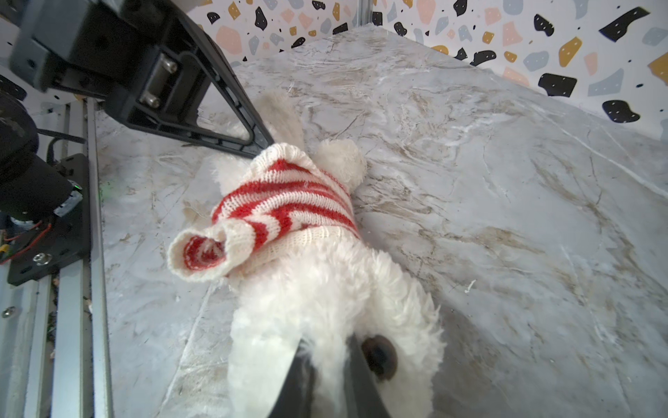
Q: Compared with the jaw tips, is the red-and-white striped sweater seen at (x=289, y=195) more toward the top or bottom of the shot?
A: top
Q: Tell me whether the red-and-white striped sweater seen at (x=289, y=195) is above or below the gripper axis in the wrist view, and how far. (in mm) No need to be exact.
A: up by 31
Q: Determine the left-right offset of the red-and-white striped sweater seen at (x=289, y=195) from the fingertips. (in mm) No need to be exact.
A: left by 21
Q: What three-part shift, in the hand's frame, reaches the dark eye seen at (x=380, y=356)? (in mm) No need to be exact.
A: right by 21 / down by 2 / back by 5
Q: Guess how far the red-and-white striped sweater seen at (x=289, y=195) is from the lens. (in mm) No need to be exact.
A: 137
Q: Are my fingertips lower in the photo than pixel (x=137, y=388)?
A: no
